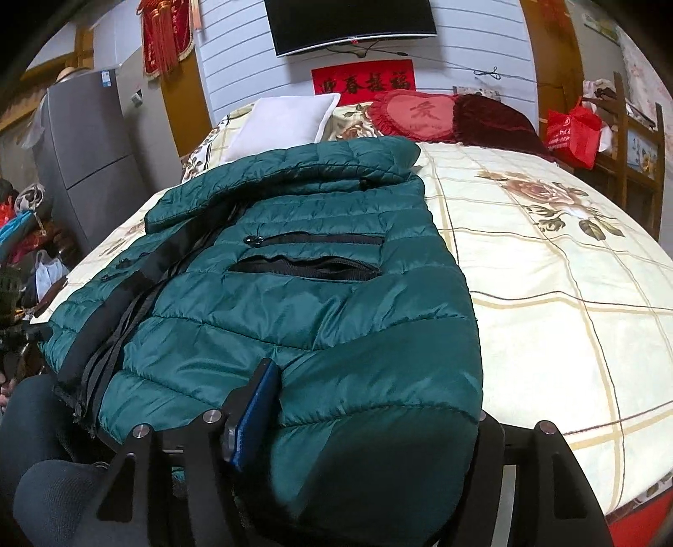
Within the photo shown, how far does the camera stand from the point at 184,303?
0.473 ft

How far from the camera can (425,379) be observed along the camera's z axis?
0.246 ft

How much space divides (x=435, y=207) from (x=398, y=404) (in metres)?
0.252

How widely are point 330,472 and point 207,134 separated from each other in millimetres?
1699

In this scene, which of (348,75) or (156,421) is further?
(348,75)

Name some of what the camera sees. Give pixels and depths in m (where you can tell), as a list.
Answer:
- grey fridge (88, 160)
- cream floral quilt (547, 269): 0.158 m
- red bag (574, 131)
- white pillow (286, 122): 0.813 m

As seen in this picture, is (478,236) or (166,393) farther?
(478,236)

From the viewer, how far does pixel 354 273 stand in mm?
140

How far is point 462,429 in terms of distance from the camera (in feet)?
0.192

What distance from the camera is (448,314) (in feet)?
0.324

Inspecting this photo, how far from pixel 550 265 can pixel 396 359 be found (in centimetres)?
17.9

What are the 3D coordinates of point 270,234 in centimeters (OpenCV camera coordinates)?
(-5.8, -5.5, 21.4)

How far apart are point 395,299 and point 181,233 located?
241mm

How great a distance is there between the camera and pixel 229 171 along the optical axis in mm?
315

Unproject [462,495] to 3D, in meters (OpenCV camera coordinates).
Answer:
(0.028, 0.045, 0.041)

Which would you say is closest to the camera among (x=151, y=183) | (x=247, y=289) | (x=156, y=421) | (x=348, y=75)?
(x=156, y=421)

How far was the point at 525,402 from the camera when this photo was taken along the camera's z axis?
9.2cm

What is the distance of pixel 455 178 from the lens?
35.0 centimetres
